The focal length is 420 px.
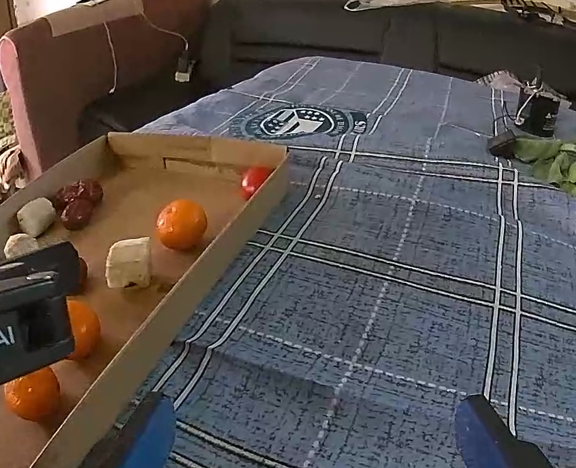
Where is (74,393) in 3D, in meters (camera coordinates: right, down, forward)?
(-0.111, 0.078, 0.184)

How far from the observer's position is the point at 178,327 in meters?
0.213

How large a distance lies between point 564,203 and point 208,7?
72.89 inches

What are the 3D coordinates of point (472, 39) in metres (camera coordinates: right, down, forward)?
(0.564, -0.632, 1.134)

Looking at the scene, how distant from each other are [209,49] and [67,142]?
67.2 centimetres

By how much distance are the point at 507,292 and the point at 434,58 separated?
1.183 m

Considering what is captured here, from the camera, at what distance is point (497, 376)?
187 mm

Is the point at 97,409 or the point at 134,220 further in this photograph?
the point at 134,220

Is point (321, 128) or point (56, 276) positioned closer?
point (56, 276)

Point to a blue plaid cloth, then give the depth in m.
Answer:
(423, 291), 0.241 m

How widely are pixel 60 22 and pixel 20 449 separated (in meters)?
1.521

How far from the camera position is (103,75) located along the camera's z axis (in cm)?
141.6

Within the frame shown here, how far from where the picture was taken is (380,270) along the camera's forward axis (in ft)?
0.853

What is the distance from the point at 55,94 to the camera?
50.83 inches

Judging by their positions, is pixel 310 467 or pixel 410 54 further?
pixel 410 54

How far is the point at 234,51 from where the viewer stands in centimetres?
154.9

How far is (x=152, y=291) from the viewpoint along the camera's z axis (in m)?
0.246

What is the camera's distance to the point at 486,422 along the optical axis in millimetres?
84
